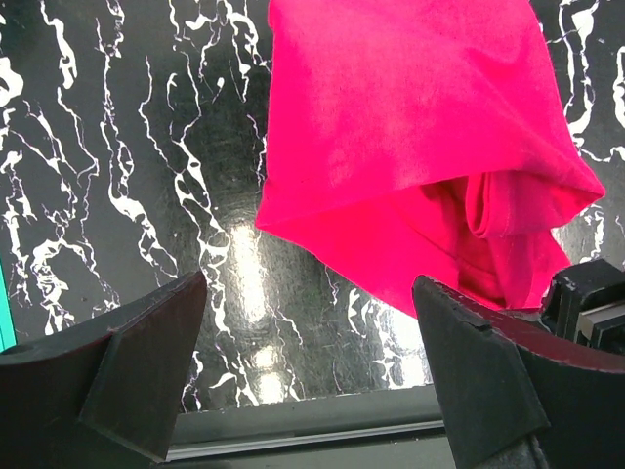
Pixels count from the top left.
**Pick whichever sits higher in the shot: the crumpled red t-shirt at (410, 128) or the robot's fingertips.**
the crumpled red t-shirt at (410, 128)

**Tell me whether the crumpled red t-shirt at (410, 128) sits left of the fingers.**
no

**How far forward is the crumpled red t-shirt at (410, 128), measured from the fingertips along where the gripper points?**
9.4 centimetres

